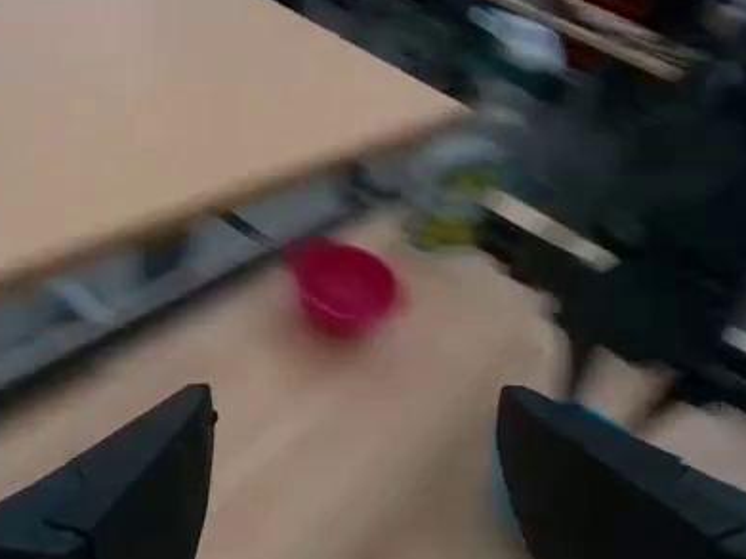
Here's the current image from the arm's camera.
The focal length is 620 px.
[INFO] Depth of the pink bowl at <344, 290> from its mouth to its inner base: 3.7 cm
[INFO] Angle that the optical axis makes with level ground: 36°
